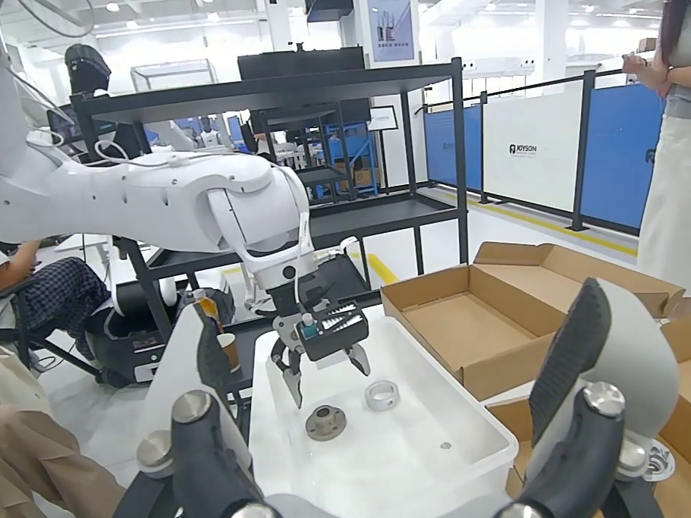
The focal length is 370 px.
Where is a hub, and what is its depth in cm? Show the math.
Position in the image: (328, 421)
Edge pixels: (307, 418), (343, 430)
Span in pixels = sqrt((343 - 307)^2 + (430 - 418)^2) = 38 px
Actual span ≈ 5.2 cm
Depth = focal length * actual span / span in pixels = 370 * 5.2 / 38 = 50.6 cm
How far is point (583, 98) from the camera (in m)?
2.740
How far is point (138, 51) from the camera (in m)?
4.604
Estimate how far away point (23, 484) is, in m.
0.671
